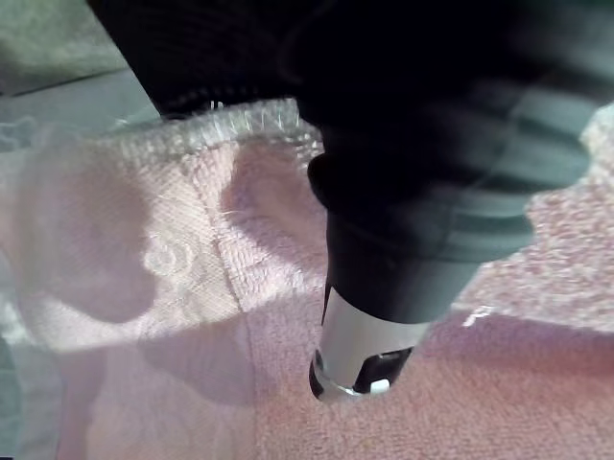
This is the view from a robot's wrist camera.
**Give me the depth of the surface at <197, 82>. Measure in cm.**
7.2 centimeters

**Which one is more distant from the lens: the surface at <371, 336> or the surface at <253, 268>?**
the surface at <253, 268>

**How far from the surface at <33, 167> is the surface at <255, 219>? Measure in cm.**
9.5 centimeters

**Compute the depth of the surface at <530, 50> in camera coordinates. Measure in cm.**
3.4 centimeters

**I want to know how far the surface at <98, 277> is from the camera. Measure in cm.**
10.6 centimeters

